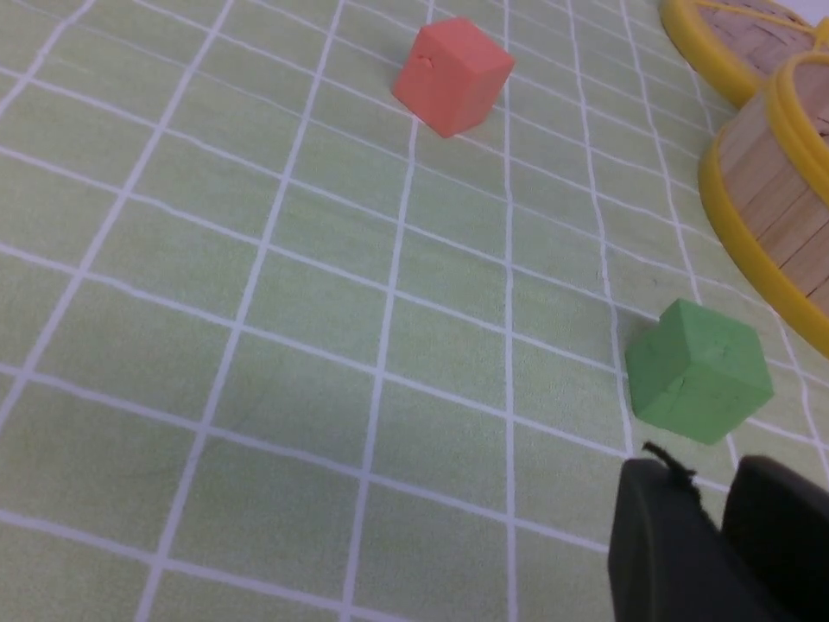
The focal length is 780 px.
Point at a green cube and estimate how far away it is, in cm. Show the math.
Location: (699, 378)
Edges: (628, 347), (768, 399)
Apparent size = √((768 − 628)² + (399 − 347)²) = 149 px
Real size ≈ 5.4 cm
Depth = focal length × real size / apparent size = 780 × 5.4 / 149 = 28.3 cm
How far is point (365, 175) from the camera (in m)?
0.324
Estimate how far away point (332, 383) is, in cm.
24.7
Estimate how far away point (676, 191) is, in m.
0.427
